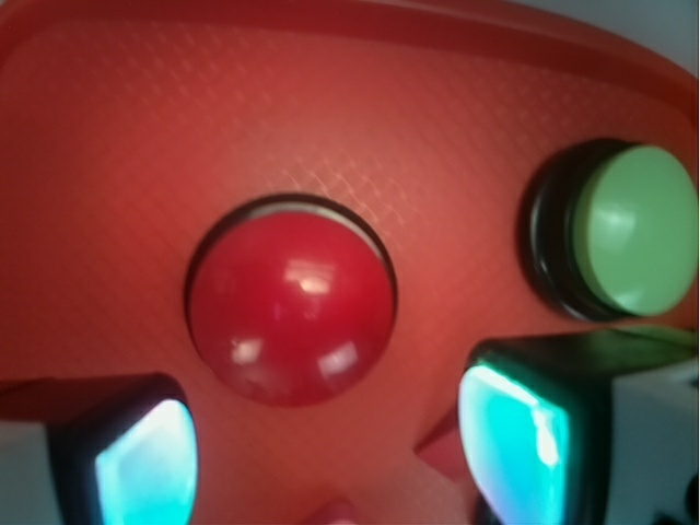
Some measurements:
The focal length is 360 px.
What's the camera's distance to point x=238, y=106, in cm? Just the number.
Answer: 13.3
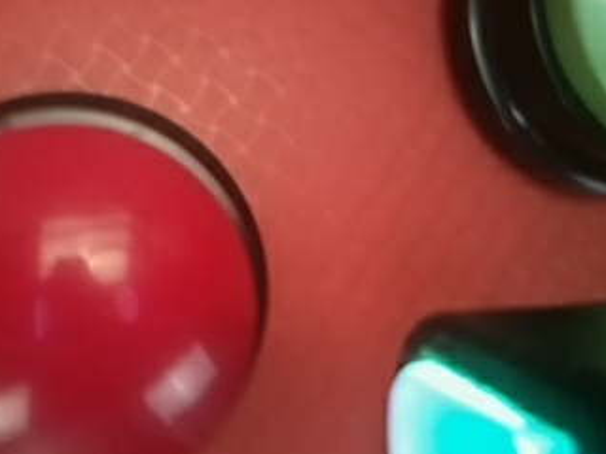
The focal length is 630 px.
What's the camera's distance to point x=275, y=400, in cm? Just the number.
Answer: 14.0
